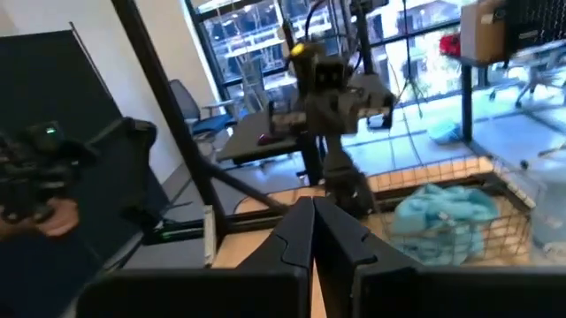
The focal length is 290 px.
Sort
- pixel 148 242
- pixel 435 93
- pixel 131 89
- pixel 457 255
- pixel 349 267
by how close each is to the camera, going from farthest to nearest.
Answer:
pixel 435 93, pixel 131 89, pixel 148 242, pixel 457 255, pixel 349 267

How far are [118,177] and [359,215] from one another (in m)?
2.403

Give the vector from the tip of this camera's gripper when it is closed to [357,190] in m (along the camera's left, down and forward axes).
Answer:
(-0.168, 0.063, 0.633)

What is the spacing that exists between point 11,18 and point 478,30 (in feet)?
10.907

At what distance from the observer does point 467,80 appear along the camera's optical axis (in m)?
2.421

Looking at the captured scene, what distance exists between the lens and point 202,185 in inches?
30.02

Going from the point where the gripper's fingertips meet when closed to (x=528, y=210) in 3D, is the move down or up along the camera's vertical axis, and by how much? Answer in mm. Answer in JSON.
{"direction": "down", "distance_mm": 91}

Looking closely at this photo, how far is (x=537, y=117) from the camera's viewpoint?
265.0 cm

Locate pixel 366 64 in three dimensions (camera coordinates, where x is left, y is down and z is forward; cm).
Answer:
(-41.0, -50.0, 150.5)

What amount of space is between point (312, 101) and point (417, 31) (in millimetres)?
3455

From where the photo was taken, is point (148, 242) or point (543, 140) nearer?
point (148, 242)

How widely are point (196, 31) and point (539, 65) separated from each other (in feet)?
12.519

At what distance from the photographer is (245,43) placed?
11.839 ft

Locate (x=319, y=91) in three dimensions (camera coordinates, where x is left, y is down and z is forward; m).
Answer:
(-0.047, -0.101, 0.429)

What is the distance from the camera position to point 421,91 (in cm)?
348.7

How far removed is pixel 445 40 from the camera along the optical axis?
260.4 centimetres

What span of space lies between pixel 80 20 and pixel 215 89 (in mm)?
1539

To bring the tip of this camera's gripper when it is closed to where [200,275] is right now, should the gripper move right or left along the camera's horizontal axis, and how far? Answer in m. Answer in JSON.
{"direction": "left", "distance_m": 0.021}

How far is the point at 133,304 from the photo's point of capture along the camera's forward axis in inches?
1.40

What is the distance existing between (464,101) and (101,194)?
10.434 feet

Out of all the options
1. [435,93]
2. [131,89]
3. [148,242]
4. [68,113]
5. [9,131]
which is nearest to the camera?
[148,242]

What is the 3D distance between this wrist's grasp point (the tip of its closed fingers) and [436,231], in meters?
0.520

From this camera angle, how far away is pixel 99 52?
2739 mm

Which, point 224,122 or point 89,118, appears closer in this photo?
point 89,118

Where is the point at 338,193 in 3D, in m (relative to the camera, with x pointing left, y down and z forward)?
(-0.129, 0.088, 0.744)

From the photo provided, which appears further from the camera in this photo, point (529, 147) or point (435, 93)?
point (435, 93)

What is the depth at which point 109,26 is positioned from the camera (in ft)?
9.545
